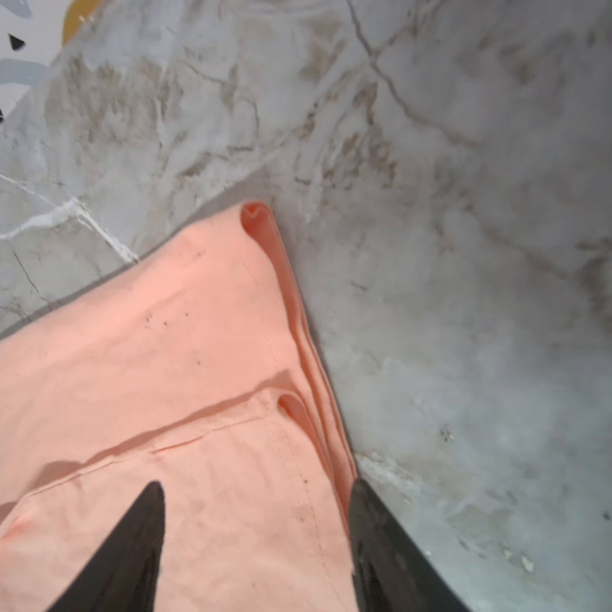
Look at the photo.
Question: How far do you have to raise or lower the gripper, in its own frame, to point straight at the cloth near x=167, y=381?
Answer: down 4.4 cm

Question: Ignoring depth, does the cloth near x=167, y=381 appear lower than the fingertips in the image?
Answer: no

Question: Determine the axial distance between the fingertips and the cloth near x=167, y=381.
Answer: 10.2 cm

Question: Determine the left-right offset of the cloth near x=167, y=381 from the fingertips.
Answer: left 5.1 cm

